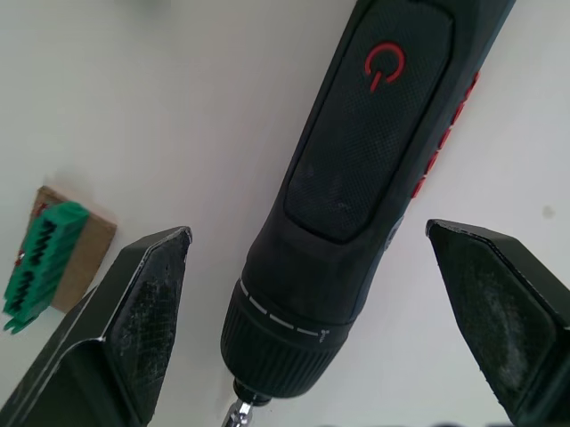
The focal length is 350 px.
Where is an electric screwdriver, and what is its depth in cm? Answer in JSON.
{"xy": [403, 75], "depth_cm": 9.1}
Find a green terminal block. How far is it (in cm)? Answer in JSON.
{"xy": [54, 233], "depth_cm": 14.3}
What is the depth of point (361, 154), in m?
0.096
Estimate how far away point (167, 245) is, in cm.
8.6
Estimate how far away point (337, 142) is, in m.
0.099
